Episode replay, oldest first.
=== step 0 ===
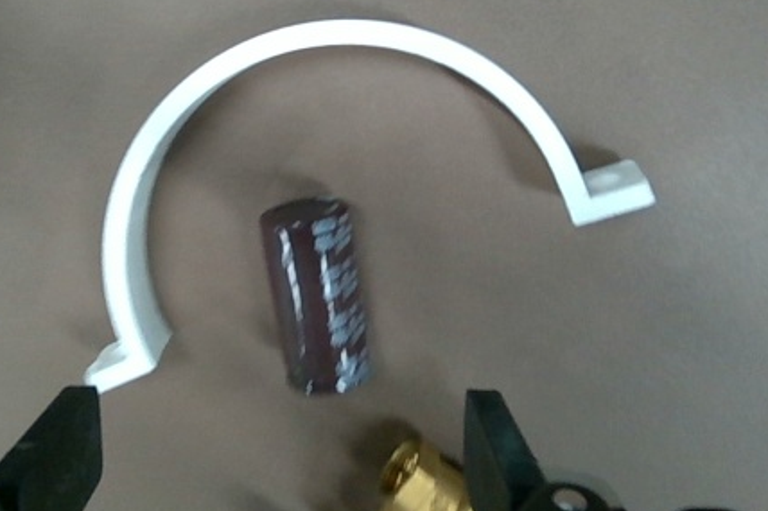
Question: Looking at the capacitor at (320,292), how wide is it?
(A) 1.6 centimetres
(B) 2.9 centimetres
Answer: B

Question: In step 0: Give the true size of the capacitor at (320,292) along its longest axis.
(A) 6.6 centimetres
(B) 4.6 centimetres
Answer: A

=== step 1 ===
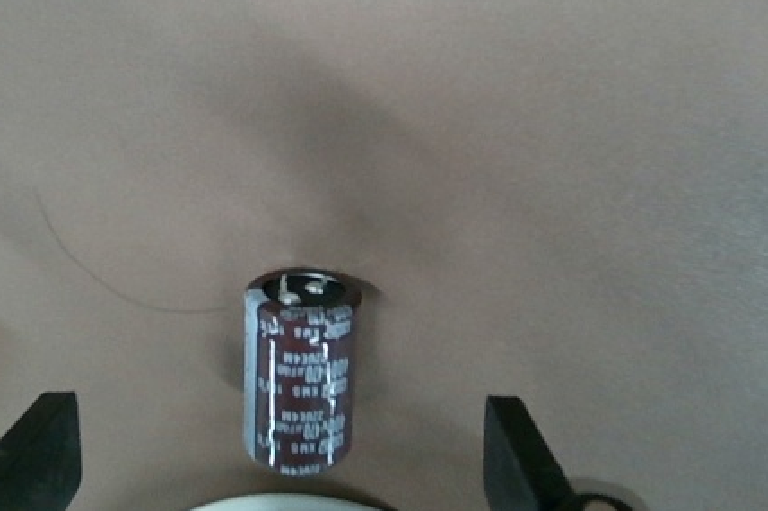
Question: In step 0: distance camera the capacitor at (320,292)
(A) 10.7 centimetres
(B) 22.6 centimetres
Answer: B

